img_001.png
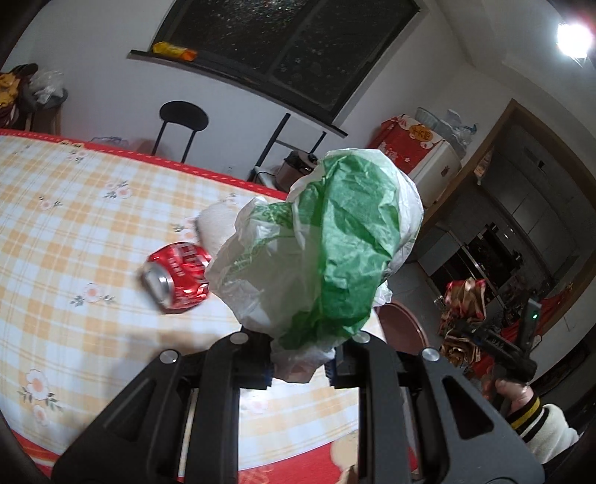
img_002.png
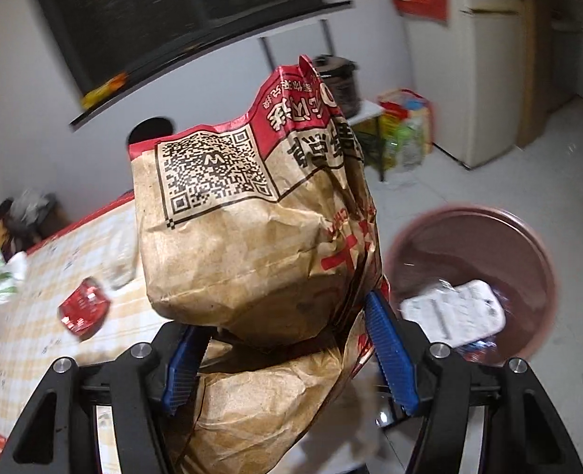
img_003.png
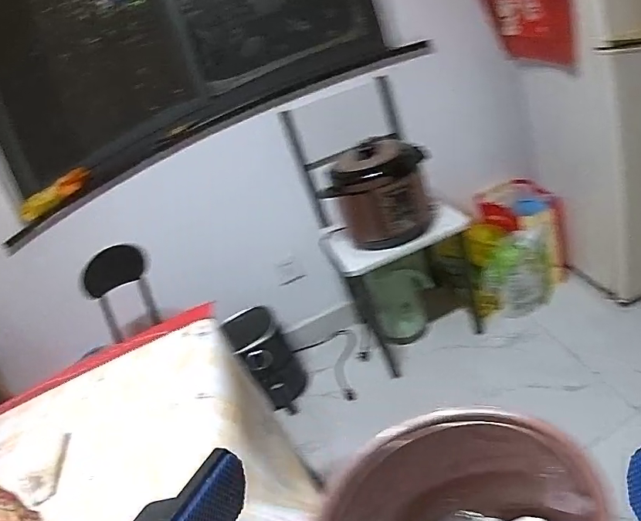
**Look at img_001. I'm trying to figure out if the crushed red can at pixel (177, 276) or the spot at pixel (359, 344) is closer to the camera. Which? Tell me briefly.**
The spot at pixel (359, 344) is closer to the camera.

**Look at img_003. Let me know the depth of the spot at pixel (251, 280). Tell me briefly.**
Depth: 171.9 centimetres.

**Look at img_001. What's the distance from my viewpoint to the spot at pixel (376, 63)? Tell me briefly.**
About 131.4 centimetres from the camera.

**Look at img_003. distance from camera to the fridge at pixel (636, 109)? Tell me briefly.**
Maybe 105.2 centimetres.

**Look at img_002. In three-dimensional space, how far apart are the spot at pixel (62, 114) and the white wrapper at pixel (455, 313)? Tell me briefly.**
Roughly 172.4 centimetres in a straight line.

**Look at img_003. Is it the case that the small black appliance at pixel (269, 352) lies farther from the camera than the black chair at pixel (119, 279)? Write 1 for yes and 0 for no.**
1

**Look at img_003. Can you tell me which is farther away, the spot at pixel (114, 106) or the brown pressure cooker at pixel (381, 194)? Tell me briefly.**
the spot at pixel (114, 106)

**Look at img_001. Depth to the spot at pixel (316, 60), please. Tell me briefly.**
About 122.9 centimetres from the camera.

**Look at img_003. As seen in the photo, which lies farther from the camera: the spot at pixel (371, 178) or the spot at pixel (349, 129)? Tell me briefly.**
Looks like the spot at pixel (349, 129).

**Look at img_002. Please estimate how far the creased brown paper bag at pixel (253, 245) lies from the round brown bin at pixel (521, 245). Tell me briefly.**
It comes to 43.1 centimetres.

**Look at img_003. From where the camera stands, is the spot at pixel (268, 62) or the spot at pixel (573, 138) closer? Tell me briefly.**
The spot at pixel (573, 138) is closer.

